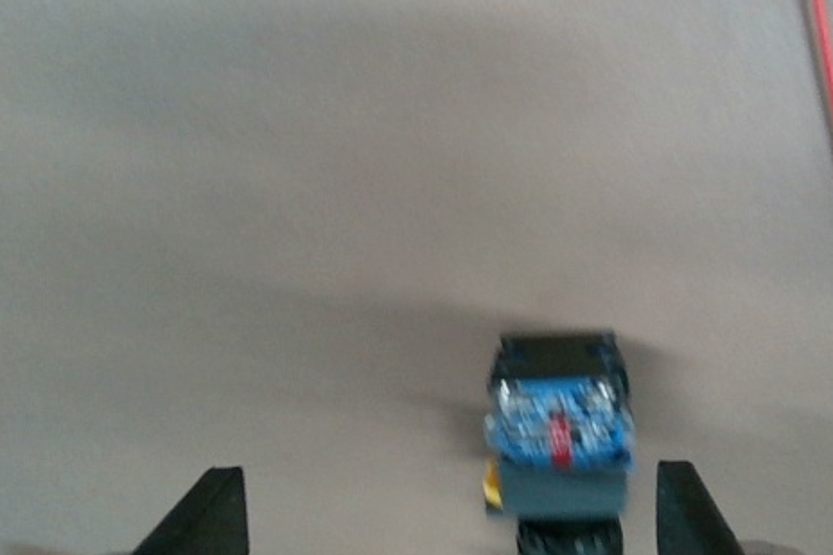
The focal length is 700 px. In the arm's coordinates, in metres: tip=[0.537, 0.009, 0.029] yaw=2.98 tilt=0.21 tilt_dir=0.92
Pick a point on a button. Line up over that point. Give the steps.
Button: at (562, 471)
Spot straight below the gripper: (476, 394)
Gap right in the image ≈ 0.024 m
Gap up in the image ≈ -0.006 m
Image right, in the arm's axes = (cos(yaw), sin(yaw)) = (cos(2.98), sin(2.98)) = (-0.987, 0.161)
Image up, in the arm's axes = (-sin(yaw), cos(yaw)) = (-0.161, -0.987)
Move = gap right × image right + gap up × image up = 0.024 × (-0.987, 0.161) + (-0.006) × (-0.161, -0.987) = (-0.023, 0.010) m
Target = tip + move = (0.537, 0.009) + (-0.023, 0.010) = (0.514, 0.019) m
Distance to move = √((-0.023)² + 0.010²) = 0.025 m
Already lined up (within 0.02 m)? 0.025 ≥ 0.02, so no
